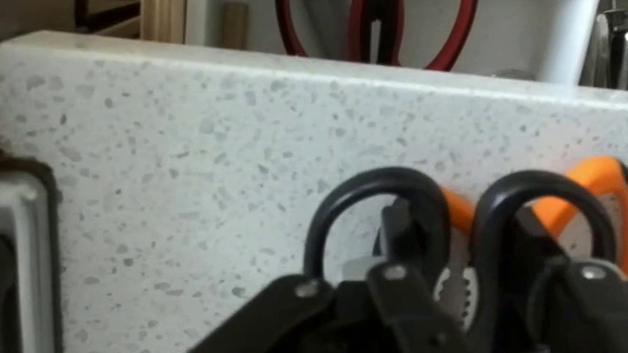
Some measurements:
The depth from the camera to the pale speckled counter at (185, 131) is 6.7 inches.
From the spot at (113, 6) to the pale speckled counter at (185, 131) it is 5.1 inches.
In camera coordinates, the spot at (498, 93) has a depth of 7.0 inches.
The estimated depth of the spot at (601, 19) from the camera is 11.8 inches.
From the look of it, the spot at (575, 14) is 11.6 inches from the camera.
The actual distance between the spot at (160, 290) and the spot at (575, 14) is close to 9.4 inches.
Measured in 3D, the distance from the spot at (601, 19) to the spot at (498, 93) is 6.4 inches.
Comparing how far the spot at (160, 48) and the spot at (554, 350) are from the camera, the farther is the spot at (160, 48).
